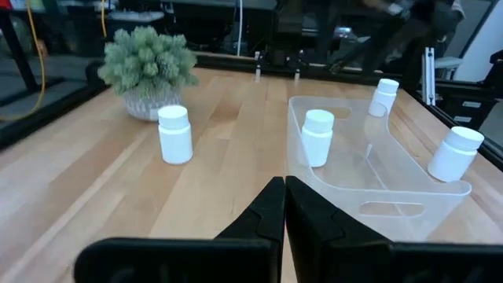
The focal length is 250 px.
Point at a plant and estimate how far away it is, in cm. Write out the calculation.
Pixel: (149, 58)
Opposite edges: (147, 27), (147, 96)
Size in pixels = 96 − 27 = 69 px
True size ≈ 10.7 cm
Depth = focal length × true size / size in pixels = 250 × 10.7 / 69 = 38.8 cm
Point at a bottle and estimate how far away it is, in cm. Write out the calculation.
Pixel: (175, 136)
Opposite edges: (172, 105), (177, 164)
Size in pixels = √((177 − 172)² + (164 − 105)²) = 59 px
True size ≈ 8.0 cm
Depth = focal length × true size / size in pixels = 250 × 8.0 / 59 = 33.9 cm
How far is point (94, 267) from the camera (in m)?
0.037
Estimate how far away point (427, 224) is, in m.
0.228
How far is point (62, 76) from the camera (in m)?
3.255
